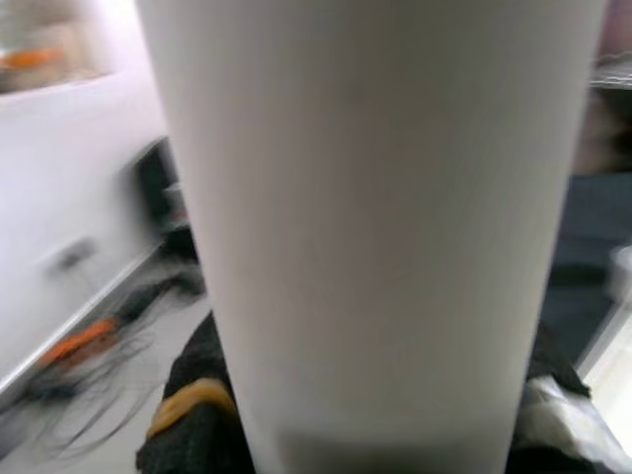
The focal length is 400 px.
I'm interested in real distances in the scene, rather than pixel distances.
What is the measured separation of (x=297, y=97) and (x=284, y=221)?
1.5 cm

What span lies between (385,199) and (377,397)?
0.028 m

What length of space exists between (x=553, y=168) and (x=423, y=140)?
1.6 centimetres

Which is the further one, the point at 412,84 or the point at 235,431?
the point at 235,431

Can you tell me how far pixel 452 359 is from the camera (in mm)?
55

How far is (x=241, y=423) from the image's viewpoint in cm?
6.8

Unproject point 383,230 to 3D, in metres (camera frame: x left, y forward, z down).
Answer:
(-0.008, 0.047, 0.000)

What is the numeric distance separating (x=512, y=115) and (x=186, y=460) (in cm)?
6.9

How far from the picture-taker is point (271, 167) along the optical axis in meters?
0.047

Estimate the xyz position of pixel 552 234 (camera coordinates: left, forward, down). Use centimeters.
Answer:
(-3.2, 5.3, 0.1)

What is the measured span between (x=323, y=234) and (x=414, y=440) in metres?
0.035

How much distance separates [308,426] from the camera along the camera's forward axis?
6.0 centimetres

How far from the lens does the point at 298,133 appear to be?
4.5 centimetres

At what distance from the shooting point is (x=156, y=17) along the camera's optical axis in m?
0.045

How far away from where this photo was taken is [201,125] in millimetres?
49

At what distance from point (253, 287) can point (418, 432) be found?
0.032 meters

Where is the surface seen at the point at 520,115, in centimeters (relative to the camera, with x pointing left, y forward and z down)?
(-2.3, 4.3, -1.3)

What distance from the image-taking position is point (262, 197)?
49 mm

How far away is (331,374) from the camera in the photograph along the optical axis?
55mm

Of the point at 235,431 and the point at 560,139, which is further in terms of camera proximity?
the point at 235,431
